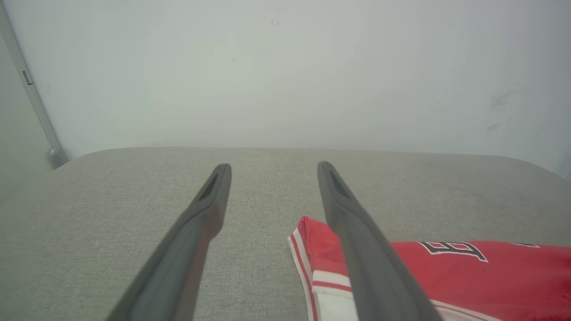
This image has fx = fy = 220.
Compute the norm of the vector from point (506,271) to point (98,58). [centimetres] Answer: The distance is about 88.1 cm.
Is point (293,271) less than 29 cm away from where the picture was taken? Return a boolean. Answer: true
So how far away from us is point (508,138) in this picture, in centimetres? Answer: The camera is 74.7 cm from point (508,138).
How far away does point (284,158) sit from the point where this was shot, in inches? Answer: It's roughly 17.5 in from the lens.
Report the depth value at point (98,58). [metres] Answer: 0.551 m from the camera.
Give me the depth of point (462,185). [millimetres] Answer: About 383 mm from the camera.
